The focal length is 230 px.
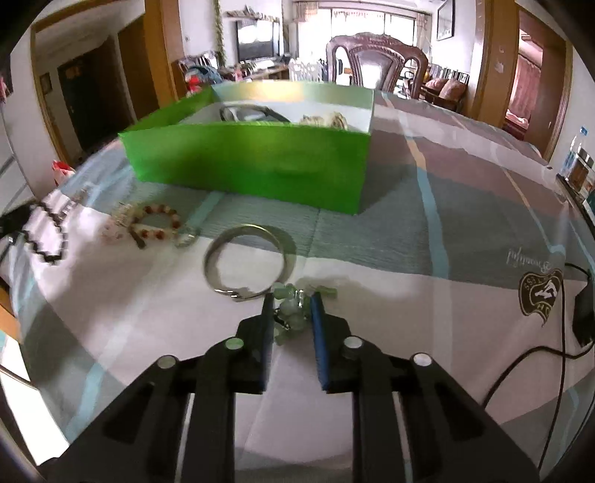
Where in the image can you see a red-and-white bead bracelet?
(156, 222)

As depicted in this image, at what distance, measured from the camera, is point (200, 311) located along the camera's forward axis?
0.136 m

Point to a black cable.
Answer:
[512, 366]

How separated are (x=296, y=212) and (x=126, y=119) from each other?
4685 mm

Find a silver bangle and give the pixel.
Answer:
[247,262]

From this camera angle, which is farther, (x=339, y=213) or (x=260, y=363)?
(x=339, y=213)

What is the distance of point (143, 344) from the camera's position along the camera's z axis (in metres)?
0.118

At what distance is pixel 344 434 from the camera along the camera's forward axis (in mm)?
86

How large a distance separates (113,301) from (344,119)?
0.317 m

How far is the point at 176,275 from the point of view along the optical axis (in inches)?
6.06

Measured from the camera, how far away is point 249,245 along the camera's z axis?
0.561 ft

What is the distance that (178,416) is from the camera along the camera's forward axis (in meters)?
0.048

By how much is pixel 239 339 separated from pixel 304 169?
13.1 centimetres

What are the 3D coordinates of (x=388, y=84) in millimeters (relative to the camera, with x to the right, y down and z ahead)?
(399, -671, 744)

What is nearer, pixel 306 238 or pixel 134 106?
pixel 306 238

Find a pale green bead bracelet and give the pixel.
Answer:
[291,311]

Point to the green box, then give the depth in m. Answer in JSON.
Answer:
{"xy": [253, 167], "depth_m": 0.180}

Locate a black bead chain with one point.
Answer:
(55,237)

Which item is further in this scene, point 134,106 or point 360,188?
point 134,106

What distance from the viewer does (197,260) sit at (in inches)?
6.41

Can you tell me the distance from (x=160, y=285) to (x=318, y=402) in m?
0.134

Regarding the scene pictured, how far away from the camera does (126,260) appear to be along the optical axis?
0.163m

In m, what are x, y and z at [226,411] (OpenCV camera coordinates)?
(-0.018, 0.045, 0.046)
